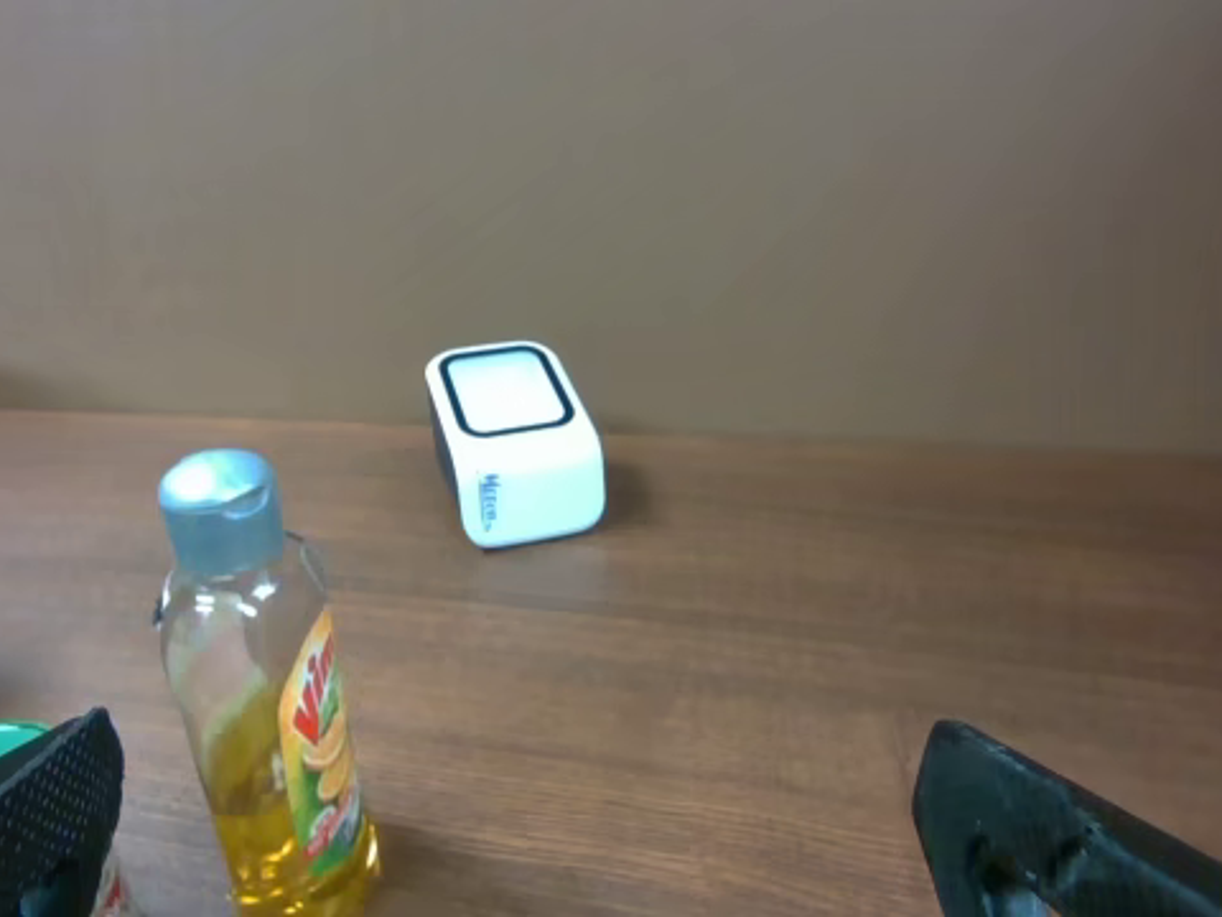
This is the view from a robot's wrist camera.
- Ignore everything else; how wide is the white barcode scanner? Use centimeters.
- ~9.3 cm.
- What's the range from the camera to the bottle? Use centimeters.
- ~22.6 cm.
